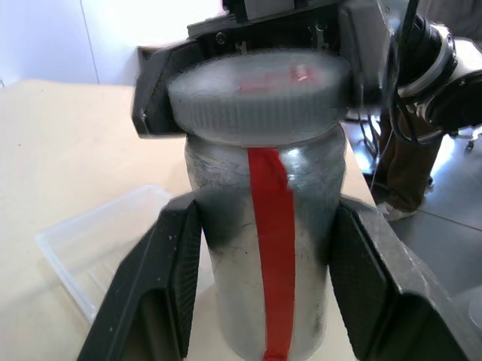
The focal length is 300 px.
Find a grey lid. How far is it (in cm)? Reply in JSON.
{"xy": [275, 98], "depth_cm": 6.0}
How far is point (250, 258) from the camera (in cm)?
8.0
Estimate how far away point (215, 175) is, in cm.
7.3
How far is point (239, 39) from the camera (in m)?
0.12
